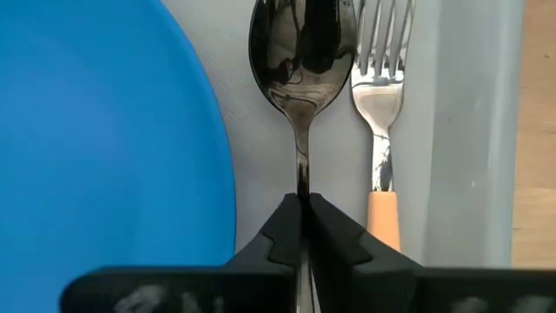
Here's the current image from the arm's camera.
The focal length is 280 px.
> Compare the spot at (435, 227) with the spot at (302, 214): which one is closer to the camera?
The spot at (302, 214).
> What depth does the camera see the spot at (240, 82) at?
13.8 centimeters.
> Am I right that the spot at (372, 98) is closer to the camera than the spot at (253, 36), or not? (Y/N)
N.
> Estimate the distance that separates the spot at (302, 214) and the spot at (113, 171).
8.8 centimeters.
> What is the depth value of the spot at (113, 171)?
12.3 centimeters.
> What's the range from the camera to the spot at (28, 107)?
12.2 centimeters.
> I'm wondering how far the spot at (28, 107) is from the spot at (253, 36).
10.4 centimeters.
